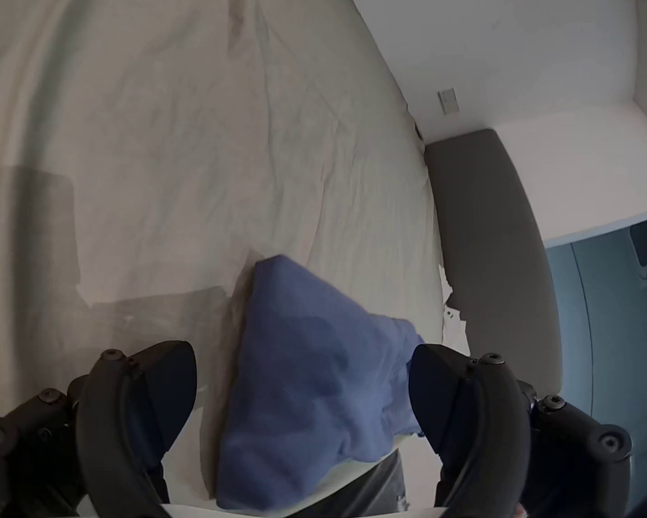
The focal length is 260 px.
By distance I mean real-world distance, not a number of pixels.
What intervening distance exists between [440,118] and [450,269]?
940 mm

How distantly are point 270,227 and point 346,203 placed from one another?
131 mm

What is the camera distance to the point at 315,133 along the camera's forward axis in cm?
23.2

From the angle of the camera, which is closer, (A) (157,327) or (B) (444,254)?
(A) (157,327)

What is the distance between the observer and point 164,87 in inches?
3.78

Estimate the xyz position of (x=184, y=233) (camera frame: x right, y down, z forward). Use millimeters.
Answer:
(-66, -11, 109)

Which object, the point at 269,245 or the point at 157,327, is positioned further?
the point at 269,245

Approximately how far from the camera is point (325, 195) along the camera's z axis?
9.13 inches

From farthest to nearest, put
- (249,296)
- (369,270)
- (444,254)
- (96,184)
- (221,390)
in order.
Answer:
(444,254) > (369,270) > (249,296) > (221,390) > (96,184)

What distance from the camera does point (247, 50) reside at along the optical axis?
6.01 inches

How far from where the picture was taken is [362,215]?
30.8cm

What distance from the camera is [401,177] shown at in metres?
0.584

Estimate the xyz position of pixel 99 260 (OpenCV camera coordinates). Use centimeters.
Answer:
(-8.5, 0.3, 7.3)

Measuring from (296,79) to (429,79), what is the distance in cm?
133.3

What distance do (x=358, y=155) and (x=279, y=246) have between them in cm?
22.5

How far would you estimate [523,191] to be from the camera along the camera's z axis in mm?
1020

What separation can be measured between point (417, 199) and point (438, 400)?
73.8 cm

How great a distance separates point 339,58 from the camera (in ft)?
1.169

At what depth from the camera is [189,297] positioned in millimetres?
109

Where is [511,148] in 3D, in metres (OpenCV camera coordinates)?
(1.153, -0.619, 1.182)

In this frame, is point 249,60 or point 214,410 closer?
point 214,410

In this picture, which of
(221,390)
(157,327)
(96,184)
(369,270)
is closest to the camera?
(96,184)

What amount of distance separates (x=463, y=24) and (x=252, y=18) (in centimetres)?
132.5
